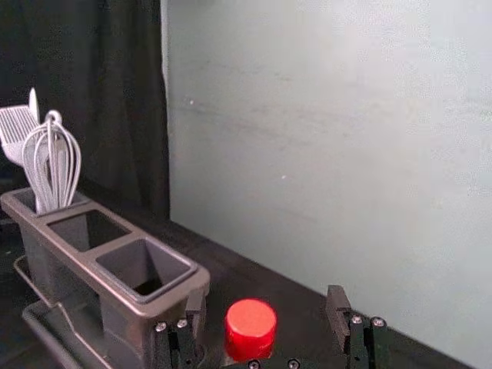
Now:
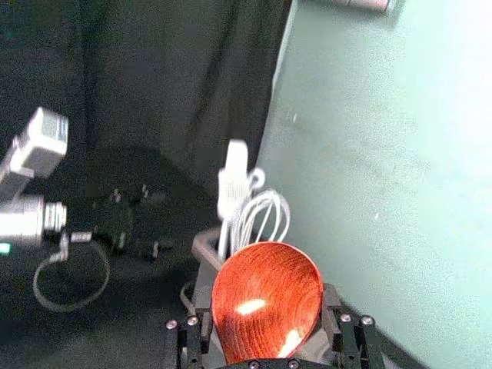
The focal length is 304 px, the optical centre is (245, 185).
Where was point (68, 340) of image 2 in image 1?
out of view
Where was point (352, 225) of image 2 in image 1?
[266, 192]
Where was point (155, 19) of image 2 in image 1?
[14, 27]
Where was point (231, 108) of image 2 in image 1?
[128, 108]
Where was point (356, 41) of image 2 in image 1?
[222, 16]
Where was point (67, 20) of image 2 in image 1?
out of view
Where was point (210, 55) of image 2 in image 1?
[89, 58]
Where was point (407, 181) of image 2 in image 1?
[298, 134]
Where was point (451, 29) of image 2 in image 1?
out of view
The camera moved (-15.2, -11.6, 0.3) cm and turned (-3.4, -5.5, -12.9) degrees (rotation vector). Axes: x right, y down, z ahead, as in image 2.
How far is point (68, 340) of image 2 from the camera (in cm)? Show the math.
Same point in image 1: out of view, so can't triangulate
Estimated depth ~ 35.2 cm
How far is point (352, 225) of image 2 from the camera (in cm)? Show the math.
Same point in image 1: (266, 192)
Lens distortion: small
With the camera's turn undone = (266, 192) rotated by (3.4, 5.5, 12.9) degrees = (295, 182)
Shift in x = 295 - 352 = -57 px
Pixels from centre = 295 - 245 = 50 px
Depth = (focal length * move right - pixels from centre * move ahead) / shift = (304 * (-15.2) - 50 * 0.3) / (-57) = (-4620.8 - 15) / (-57) = -4635.8 / (-57) = 81.3 cm
